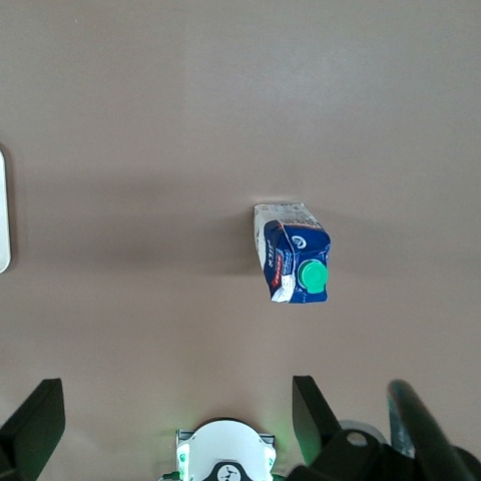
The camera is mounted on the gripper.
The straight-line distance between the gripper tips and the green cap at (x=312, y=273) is 285 mm.
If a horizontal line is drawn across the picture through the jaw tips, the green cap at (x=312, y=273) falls above it.
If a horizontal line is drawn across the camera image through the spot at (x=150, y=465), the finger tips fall above it.
